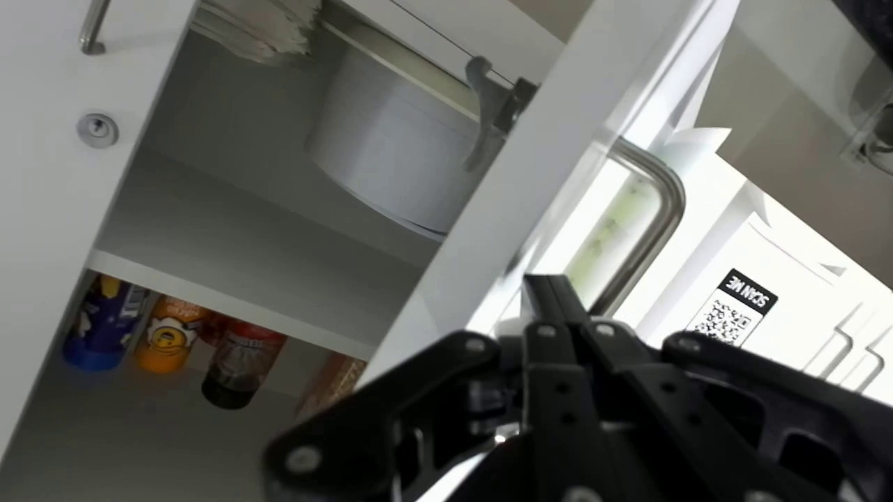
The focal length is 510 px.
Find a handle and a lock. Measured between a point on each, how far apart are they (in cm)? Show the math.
Handle: pixel (91, 47), depth ≈ 31.3 cm
Lock: pixel (98, 127), depth ≈ 33.3 cm
Offset in the image plane ≈ 4.5 cm
Depth offset = 33.3 - 31.3 = 2.0 cm
Straight-line distance = √(offset in the image plane² + depth offset²) = √(4.5² + 2.0²) = 4.9 cm
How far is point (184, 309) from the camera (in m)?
0.486
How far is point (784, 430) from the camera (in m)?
0.102
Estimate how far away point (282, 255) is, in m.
0.551
